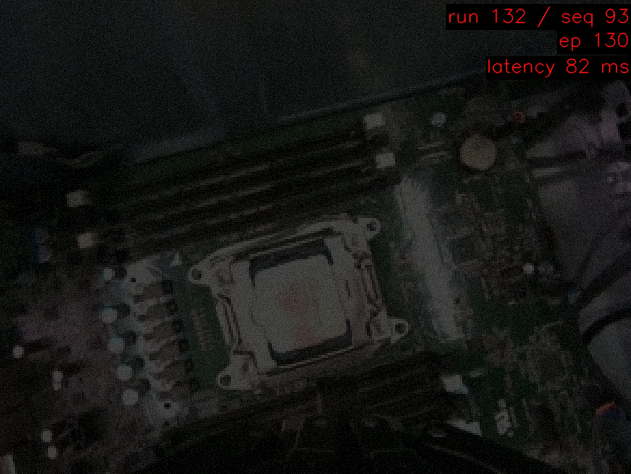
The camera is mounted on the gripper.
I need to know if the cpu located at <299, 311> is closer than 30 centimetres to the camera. Yep.
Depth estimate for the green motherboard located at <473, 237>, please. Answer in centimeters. 21.2 centimetres.
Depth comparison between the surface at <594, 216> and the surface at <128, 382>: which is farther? The surface at <594, 216>.
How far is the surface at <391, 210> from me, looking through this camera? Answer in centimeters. 20.9 centimetres.
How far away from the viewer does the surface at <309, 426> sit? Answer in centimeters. 10.7 centimetres.
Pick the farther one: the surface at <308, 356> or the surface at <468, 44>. The surface at <308, 356>.
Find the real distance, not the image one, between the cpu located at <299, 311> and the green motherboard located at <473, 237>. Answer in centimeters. 10.2 centimetres.
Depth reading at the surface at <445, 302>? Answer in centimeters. 20.9 centimetres.
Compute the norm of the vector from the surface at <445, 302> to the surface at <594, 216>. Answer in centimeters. 11.1 centimetres.
